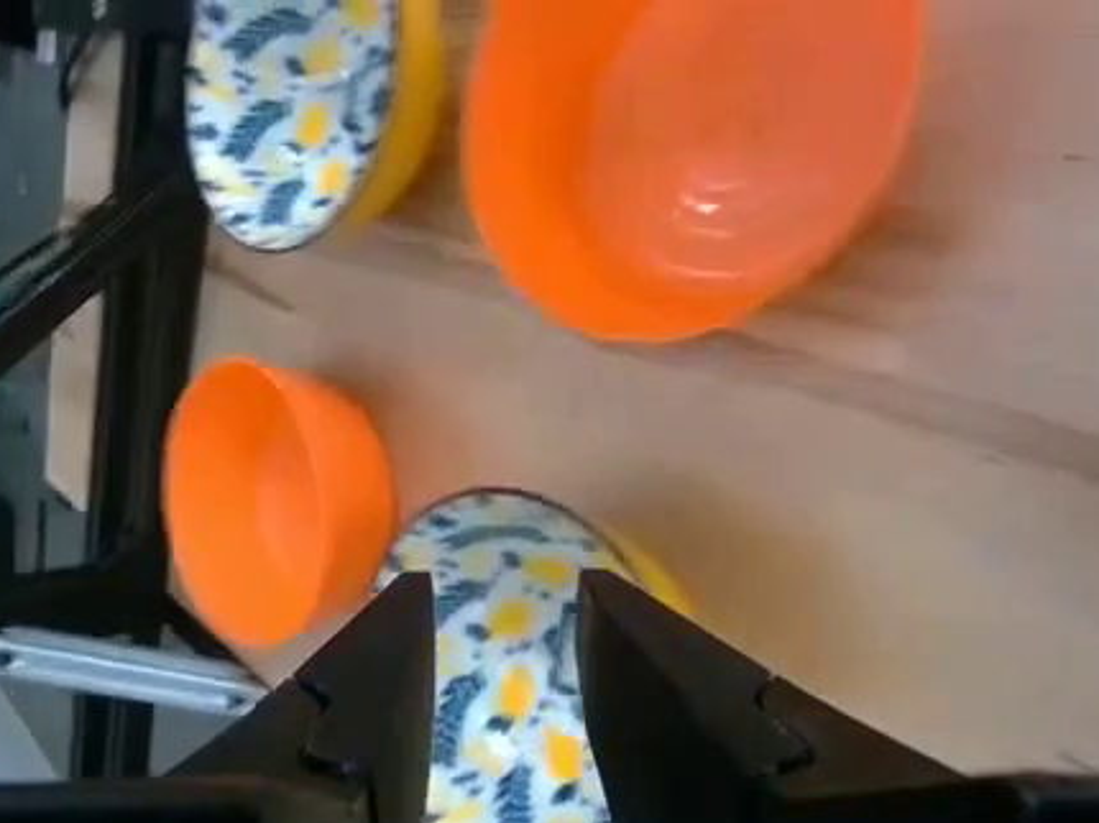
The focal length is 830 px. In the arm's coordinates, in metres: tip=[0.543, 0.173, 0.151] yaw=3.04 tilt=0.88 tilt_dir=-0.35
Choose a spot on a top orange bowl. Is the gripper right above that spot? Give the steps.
Top orange bowl: pixel (688, 126)
Going straight down, the gripper lands at: (925, 471)
Gap right in the picture: about -0.064 m
Gap up in the picture: about 0.088 m
Picture right, in the arm's axes = (cos(yaw), sin(yaw)) = (cos(3.04), sin(3.04)) = (-0.995, 0.101)
Picture up, in the arm's axes = (-sin(yaw), cos(yaw)) = (-0.101, -0.995)
Move = gap right * picture right + gap up * picture up = -0.064 * (-0.995, 0.101) + 0.088 * (-0.101, -0.995) = (0.055, -0.094) m
Goal = tip + move = (0.543, 0.173) + (0.055, -0.094) = (0.598, 0.079) m
Distance to move = sqrt(0.055^2 + (-0.094)^2) = 0.109 m
Lined up (within 0.02 m)? 0.109 >= 0.02, so no
